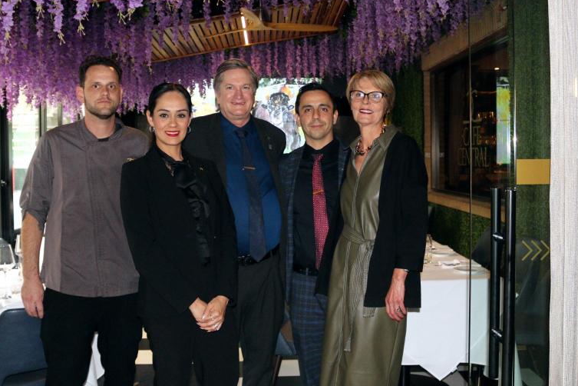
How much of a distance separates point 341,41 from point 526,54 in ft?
19.9

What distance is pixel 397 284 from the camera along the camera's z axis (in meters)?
2.17

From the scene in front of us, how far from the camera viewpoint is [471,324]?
2.01 m

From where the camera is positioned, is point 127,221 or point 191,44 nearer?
point 127,221

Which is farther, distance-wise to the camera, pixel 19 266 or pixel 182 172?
pixel 19 266

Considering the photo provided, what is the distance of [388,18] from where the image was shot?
219 inches

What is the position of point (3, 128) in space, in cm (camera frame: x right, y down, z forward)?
(-355, -80, 713)

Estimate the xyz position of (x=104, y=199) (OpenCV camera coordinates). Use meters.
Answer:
(-0.74, 0.03, 2.33)

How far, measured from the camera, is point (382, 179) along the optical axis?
86.7 inches

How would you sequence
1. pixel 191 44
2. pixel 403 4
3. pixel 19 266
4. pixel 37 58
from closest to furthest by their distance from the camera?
pixel 19 266
pixel 403 4
pixel 37 58
pixel 191 44

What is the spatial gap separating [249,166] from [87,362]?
1.04m

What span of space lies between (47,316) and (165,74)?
677 centimetres

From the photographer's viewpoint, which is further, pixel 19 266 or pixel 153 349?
pixel 19 266

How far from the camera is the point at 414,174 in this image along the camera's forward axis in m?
2.20

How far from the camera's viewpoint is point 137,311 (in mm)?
2221

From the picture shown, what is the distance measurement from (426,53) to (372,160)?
4732 mm

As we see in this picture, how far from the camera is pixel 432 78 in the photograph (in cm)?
662

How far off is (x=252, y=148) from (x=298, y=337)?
2.74 feet

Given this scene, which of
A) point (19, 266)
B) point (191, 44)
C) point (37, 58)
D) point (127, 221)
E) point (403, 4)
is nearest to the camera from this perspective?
point (127, 221)

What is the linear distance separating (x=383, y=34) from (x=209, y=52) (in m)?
2.92

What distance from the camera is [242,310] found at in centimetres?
240

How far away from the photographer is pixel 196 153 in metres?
2.47

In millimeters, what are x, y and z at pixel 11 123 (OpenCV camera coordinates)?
(-3531, -885, 7313)
